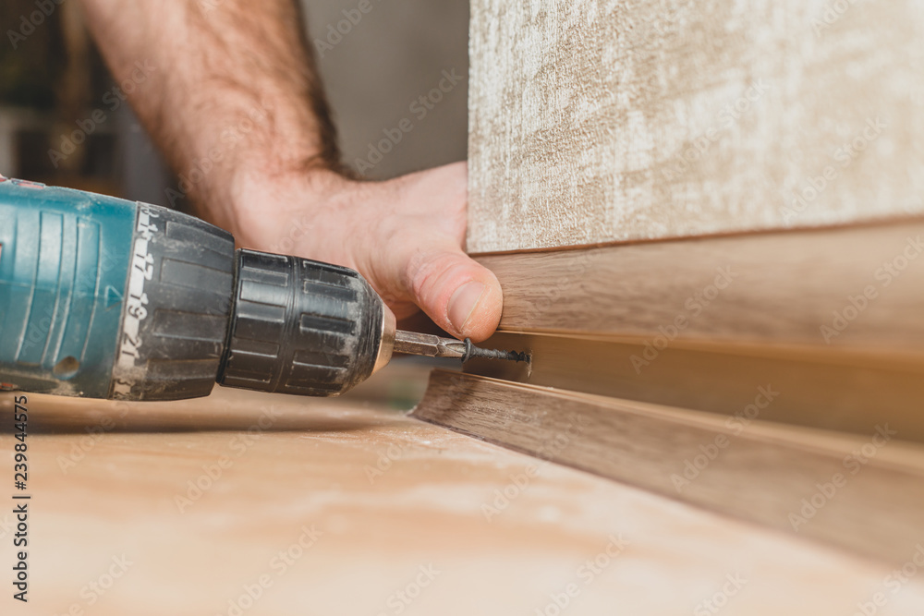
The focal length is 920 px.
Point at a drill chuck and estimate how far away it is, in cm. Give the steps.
Location: (302, 328)
Edges: (230, 319), (393, 339)
Size in pixels = sqrt((393 - 230)**2 + (339 - 319)**2) = 164 px
Physical size ~ 5.5 cm
Depth = focal length * physical size / size in pixels = 920 * 5.5 / 164 = 30.9 cm
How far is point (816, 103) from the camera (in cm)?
23.3
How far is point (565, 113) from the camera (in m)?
0.32
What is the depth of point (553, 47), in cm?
32.2
